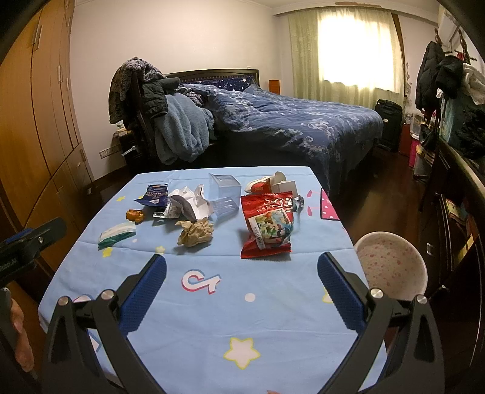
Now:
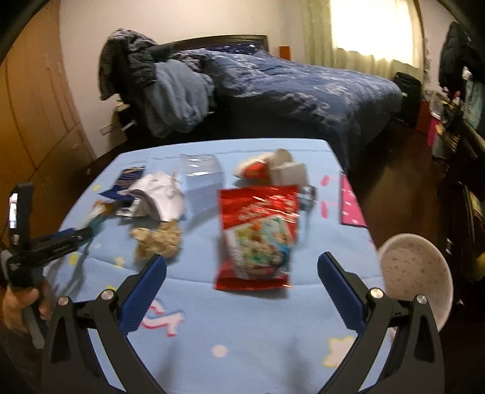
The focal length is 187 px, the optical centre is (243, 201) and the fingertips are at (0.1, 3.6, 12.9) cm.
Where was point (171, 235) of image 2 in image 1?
[207, 226]
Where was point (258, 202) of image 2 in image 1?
[267, 202]
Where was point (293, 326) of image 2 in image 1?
[298, 277]
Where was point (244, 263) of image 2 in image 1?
[262, 236]
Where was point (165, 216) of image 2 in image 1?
[197, 217]
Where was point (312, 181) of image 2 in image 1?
[301, 194]
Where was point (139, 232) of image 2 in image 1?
[184, 223]
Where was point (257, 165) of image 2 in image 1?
[261, 184]
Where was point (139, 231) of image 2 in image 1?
[184, 222]
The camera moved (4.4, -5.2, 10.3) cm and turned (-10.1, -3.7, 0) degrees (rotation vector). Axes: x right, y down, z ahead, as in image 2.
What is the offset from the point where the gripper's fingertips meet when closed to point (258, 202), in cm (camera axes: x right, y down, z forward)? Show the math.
Same point in image 1: (267, 202)
Lens distortion: small
Corrected for the turn = (267, 202) rotated by (10.1, 3.7, 0) degrees = (280, 169)
Parallax in y = 169 − 202 = -33 px
Pixels from centre = 169 − 201 = -32 px
Depth = (focal length × move down − pixels from centre × move ahead) / parallax = (187 × (-5.2) − (-32) × 10.3) / (-33) = (-972.4 − (-329.6)) / (-33) = -642.8 / (-33) = 19.5 cm
Right of the camera = (x − centre x) × depth / focal length = (258 − 243) × 19.5 / 187 = 1.6 cm
Down from the camera = (y − centre y) × depth / focal length = (202 − 201) × 19.5 / 187 = 0.1 cm
From the fingertips = (right, down, depth) − fingertips = (1.6, 0.1, 19.5) − (0.1, 3.6, 12.9) = (1.5, -3.5, 6.6) cm
Would the fingertips close on that exact spot? no
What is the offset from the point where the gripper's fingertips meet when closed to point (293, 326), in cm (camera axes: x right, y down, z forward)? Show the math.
Same point in image 1: (298, 277)
Lens distortion: too large to triangulate
Estimated depth ≈ 13.7 cm
Right of the camera ≈ 4.6 cm
Down from the camera ≈ 11.3 cm
From the fingertips = (right, down, depth) − fingertips = (4.6, 11.3, 13.7) − (0.1, 3.6, 12.9) = (4.5, 7.7, 0.8) cm
Would the fingertips close on that exact spot? no
